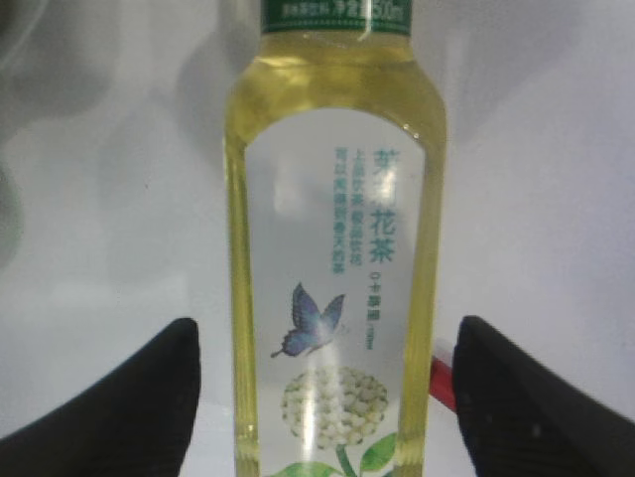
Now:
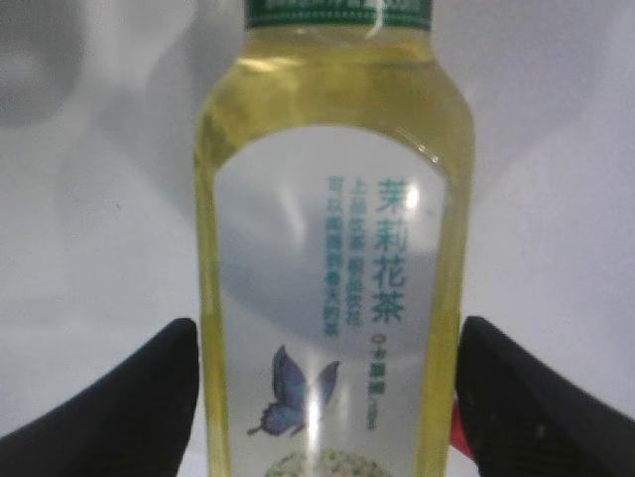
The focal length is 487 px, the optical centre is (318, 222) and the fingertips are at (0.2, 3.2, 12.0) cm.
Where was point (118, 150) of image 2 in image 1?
[151, 137]
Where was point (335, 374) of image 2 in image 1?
[341, 305]
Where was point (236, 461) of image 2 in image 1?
[261, 380]
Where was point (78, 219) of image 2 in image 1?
[116, 194]
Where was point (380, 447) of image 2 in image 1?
[376, 364]
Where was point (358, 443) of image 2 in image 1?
[359, 361]
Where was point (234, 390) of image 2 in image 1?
[260, 320]
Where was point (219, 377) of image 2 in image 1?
[248, 311]
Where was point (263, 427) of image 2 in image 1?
[284, 350]
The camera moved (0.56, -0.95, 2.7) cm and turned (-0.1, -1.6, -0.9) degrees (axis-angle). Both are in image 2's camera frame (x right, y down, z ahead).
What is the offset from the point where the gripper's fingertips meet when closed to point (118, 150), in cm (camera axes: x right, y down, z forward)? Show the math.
Same point in image 1: (151, 137)
Lens distortion: small
Corrected for the turn = (151, 137) rotated by (0.1, 1.6, 0.9) degrees = (167, 134)
Parallax in x = 167 - 118 = 49 px
Pixels from centre = 167 - 318 = -151 px
Depth = (focal length × move right - pixels from centre × move ahead) / parallax = (487 × 0.56 - (-151) × 2.7) / 49 = (272.72 - (-407.7)) / 49 = 680.42 / 49 = 13.9 cm
Right of the camera = (x - centre x) × depth / focal length = (118 - 318) × 13.9 / 487 = -5.7 cm
Down from the camera = (y - centre y) × depth / focal length = (150 - 222) × 13.9 / 487 = -2.1 cm
Offset = (right, down, depth) - fingertips = (-5.7, -2.1, 13.9) - (0.2, 3.2, 12.0) = (-5.9, -5.3, 1.9) cm
If I closed now, would that point be between the fingertips? no
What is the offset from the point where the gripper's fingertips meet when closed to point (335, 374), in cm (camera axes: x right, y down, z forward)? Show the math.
Same point in image 1: (341, 305)
Lens distortion: small
Corrected for the turn = (341, 305) rotated by (0.1, 1.6, 0.9) degrees = (353, 305)
Parallax in y = 305 - 374 = -69 px
Pixels from centre = 305 - 222 = 83 px
Depth = (focal length × move down - pixels from centre × move ahead) / parallax = (487 × (-0.95) - 83 × 2.7) / (-69) = (-462.65 - 224.1) / (-69) = -686.75 / (-69) = 10.0 cm
Right of the camera = (x - centre x) × depth / focal length = (335 - 318) × 10.0 / 487 = 0.3 cm
Down from the camera = (y - centre y) × depth / focal length = (374 - 222) × 10.0 / 487 = 3.1 cm
Offset = (right, down, depth) - fingertips = (0.3, 3.1, 10.0) - (0.2, 3.2, 12.0) = (0.1, -0.1, -2.0) cm
If I closed now, would that point be between the fingertips? yes
